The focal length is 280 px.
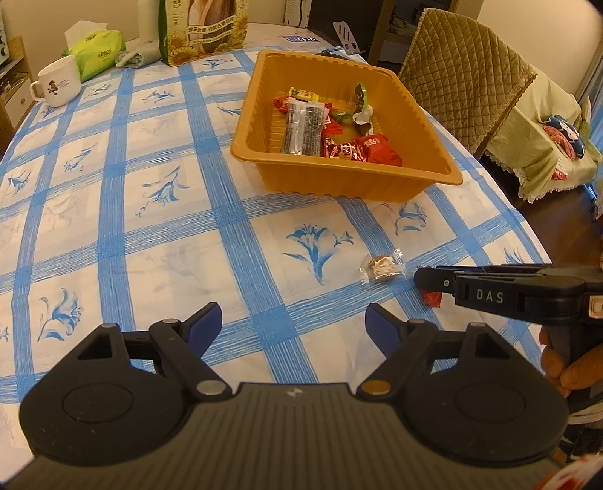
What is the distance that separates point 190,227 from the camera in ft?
0.80

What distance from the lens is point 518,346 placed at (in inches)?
8.23

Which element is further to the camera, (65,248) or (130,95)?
(130,95)

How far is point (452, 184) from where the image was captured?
22.8 cm

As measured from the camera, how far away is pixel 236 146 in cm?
21.4

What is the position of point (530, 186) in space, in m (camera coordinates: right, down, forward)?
(1.493, -0.330, 1.285)

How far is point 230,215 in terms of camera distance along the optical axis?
255 mm

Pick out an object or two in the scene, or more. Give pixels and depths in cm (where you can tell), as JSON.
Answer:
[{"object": "green tissue pack", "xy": [96, 48], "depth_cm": 38.6}, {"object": "orange plastic tray", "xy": [361, 181], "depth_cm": 25.2}, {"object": "small red candy packet", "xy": [432, 298], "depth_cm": 22.1}, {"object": "white mug", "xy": [58, 81]}, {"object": "tall sunflower-printed bag", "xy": [202, 31], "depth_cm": 41.8}, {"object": "clear-wrapped brown candy", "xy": [381, 267]}]

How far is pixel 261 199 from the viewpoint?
269 millimetres

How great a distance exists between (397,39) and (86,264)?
11.450 feet

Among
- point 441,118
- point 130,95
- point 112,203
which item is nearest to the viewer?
point 112,203

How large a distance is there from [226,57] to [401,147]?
404 millimetres

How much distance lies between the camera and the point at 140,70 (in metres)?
0.43

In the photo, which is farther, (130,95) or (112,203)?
(130,95)

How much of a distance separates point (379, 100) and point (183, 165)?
31.2cm

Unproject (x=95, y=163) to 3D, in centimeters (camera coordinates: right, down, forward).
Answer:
(-24.6, -9.4, 27.6)

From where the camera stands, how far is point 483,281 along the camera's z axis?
14.5 centimetres

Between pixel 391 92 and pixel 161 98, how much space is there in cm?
35.4
